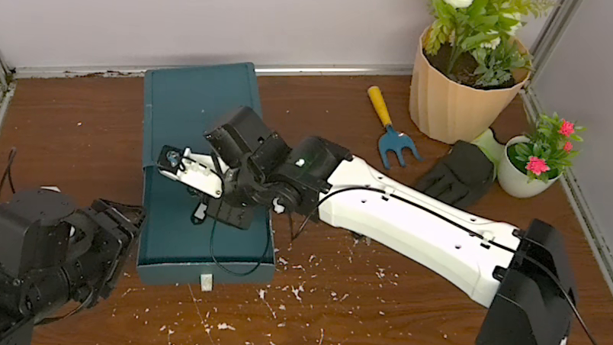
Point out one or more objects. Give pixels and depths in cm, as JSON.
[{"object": "large peach pot plant", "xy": [472, 56], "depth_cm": 103.1}, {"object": "small white pot pink flowers", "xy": [529, 165], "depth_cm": 93.0}, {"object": "yellow blue garden fork", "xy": [390, 140], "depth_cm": 110.6}]
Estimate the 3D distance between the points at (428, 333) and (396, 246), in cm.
42.1
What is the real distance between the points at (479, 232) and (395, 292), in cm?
45.9
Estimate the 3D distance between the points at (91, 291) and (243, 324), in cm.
38.6
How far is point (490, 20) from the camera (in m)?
0.918
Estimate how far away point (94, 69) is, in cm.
128.4
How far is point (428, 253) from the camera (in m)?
0.514
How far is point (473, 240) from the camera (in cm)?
49.3
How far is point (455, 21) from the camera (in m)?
0.964
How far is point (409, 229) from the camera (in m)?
0.516
